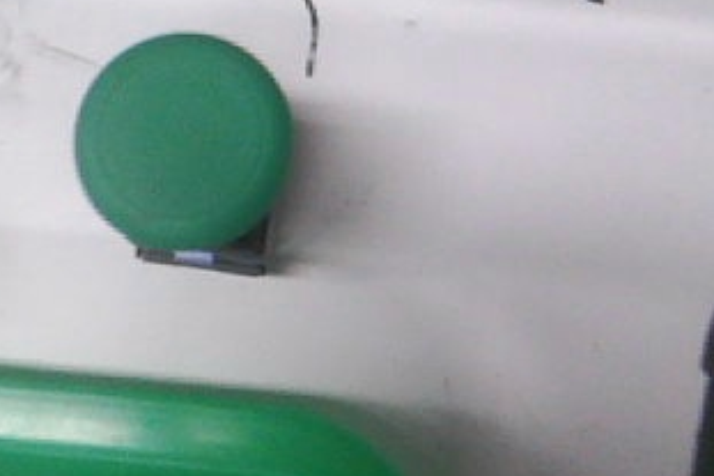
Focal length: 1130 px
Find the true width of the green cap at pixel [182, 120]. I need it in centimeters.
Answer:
3.7 cm
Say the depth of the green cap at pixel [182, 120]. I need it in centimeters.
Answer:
19.6 cm
